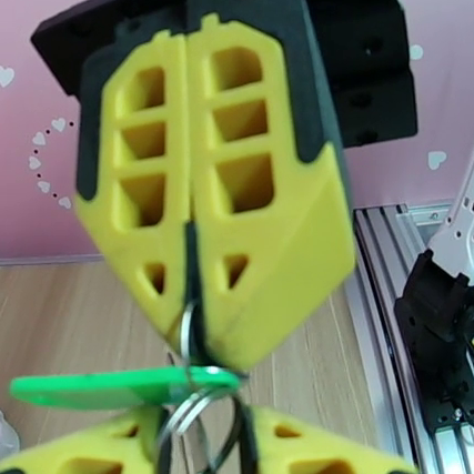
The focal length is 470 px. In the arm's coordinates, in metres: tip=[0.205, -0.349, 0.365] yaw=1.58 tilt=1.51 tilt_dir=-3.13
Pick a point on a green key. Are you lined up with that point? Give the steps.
Green key: pixel (104, 387)
Going straight down, the gripper lands at: (215, 421)
Gap right in the picture ≈ -0.016 m
Gap up in the picture ≈ -0.006 m (as if seen from straight overhead; perspective puts the point's pixel above the landing spot)
Picture right, in the arm's axes = (cos(yaw), sin(yaw)) = (cos(1.58), sin(1.58)) = (-0.009, 1.000)
Picture up, in the arm's axes = (-sin(yaw), cos(yaw)) = (-1.000, -0.009)
Move = gap right × picture right + gap up × picture up = -0.016 × (-0.009, 1.000) + (-0.006) × (-1.000, -0.009) = (0.006, -0.016) m
New position = tip + move = (0.205, -0.349) + (0.006, -0.016) = (0.211, -0.365) m
Distance to move = √(0.006² + (-0.016)²) = 0.017 m
Lined up (within 0.02 m)? 0.017 < 0.02, so yes
